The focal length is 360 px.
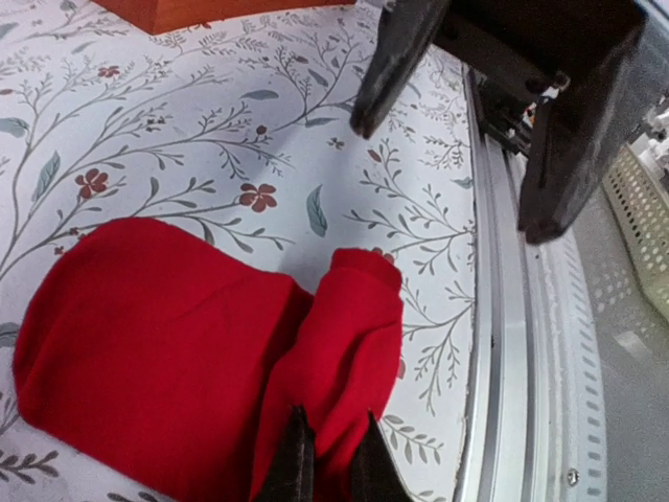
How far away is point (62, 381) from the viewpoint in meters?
0.077

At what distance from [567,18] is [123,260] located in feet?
0.549

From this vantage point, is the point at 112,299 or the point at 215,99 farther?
the point at 215,99

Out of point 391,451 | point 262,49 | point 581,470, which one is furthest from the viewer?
point 262,49

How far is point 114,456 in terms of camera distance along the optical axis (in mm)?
75

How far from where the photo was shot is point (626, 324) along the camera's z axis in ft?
0.815

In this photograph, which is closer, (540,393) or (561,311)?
(540,393)

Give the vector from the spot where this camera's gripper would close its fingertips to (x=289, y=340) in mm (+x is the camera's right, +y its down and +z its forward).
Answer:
(-14, -21, 19)

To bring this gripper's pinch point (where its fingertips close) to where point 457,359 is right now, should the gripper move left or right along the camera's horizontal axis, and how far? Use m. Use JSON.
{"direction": "right", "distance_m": 0.057}

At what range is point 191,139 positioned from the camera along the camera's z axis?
158mm

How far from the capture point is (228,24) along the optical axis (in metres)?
0.242

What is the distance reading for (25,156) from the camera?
11.3 cm

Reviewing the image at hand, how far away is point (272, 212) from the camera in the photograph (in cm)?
15.3

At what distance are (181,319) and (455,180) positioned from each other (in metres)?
0.202

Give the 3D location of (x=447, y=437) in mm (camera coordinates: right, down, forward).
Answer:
(47, 78, 126)

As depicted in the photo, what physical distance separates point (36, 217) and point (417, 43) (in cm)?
14.0

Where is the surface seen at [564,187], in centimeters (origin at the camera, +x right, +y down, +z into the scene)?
(5.5, -1.4, 7.1)

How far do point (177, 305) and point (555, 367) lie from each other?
0.201 meters

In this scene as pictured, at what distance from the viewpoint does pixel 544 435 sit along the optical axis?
144 mm

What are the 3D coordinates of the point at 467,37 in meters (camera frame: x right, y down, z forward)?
(0.052, -0.079, 0.113)

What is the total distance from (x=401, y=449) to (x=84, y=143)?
184 mm

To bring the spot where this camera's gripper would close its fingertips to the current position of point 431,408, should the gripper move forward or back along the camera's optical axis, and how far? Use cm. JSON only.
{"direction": "forward", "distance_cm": 3.7}

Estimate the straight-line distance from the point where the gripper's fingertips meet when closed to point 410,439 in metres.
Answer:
0.045

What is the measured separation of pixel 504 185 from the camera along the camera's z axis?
10.63 inches

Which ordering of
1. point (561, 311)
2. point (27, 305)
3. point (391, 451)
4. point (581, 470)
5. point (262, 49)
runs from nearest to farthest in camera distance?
point (27, 305)
point (391, 451)
point (581, 470)
point (561, 311)
point (262, 49)

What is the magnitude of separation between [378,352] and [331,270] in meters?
0.029

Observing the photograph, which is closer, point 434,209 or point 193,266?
point 193,266
